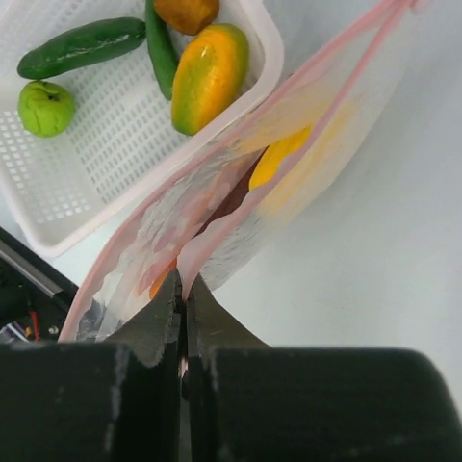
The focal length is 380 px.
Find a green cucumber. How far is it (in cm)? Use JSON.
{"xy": [163, 55], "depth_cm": 40.4}
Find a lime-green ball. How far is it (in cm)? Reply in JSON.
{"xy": [45, 106], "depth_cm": 45.4}
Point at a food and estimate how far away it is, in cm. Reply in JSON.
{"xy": [101, 40], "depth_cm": 42.0}
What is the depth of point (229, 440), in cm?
3.0
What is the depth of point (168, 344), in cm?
7.7
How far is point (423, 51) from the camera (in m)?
0.317
